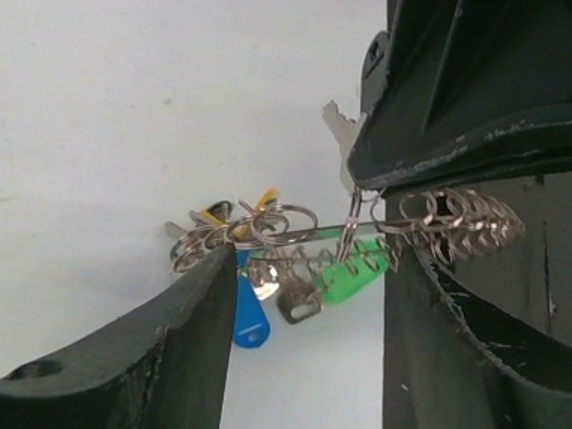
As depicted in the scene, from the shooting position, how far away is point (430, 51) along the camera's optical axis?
14.8 centimetres

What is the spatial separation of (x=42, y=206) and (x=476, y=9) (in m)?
0.285

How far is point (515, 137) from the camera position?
0.111 metres

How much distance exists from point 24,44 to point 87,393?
35.0cm

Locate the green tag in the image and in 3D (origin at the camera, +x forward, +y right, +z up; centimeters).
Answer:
(349,270), at (34.2, 3.7, -3.3)

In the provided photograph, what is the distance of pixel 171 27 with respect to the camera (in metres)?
0.368

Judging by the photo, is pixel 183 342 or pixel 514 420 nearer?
pixel 514 420

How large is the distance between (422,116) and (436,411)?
7.4 cm

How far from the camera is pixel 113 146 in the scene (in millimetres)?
351

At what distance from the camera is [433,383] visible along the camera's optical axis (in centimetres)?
10.8

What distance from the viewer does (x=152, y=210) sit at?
346mm

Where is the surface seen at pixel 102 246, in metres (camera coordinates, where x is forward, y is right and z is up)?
(0.340, -0.104, -0.018)

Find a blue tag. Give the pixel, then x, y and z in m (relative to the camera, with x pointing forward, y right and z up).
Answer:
[251, 312], at (0.328, -0.019, -0.054)

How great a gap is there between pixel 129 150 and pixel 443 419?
0.289 m

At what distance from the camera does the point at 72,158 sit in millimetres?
348

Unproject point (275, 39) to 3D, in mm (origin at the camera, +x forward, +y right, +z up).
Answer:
(372, -7, 112)

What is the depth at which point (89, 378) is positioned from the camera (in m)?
0.070

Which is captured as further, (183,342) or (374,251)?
(374,251)

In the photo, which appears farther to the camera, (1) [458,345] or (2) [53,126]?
(2) [53,126]
